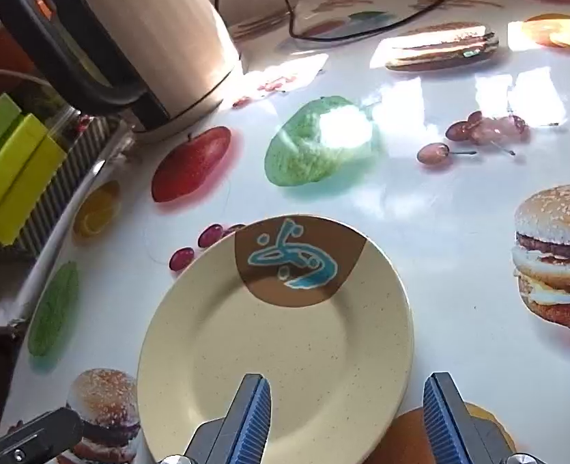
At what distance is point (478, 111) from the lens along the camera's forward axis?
23.5 cm

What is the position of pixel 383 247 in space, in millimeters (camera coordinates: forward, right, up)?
(208, 49, -8)

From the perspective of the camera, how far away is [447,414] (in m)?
0.088

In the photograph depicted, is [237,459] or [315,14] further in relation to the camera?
[315,14]

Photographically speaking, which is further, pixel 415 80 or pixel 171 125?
pixel 171 125

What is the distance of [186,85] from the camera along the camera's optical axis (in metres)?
0.371

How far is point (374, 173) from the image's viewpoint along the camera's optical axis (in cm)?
24.2

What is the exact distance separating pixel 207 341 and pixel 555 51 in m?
0.304

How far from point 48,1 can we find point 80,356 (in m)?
0.289

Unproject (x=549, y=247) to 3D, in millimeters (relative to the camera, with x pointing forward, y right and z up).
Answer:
(165, 120, -5)

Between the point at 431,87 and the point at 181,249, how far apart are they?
8.06 inches

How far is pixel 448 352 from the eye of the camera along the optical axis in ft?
0.528

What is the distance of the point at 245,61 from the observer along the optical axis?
0.433m

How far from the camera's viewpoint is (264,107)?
34.6 centimetres

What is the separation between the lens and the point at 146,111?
0.376m

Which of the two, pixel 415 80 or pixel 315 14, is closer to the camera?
pixel 415 80

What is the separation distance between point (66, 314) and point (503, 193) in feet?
1.091

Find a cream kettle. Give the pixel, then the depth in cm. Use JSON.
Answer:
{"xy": [125, 15], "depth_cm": 30.9}
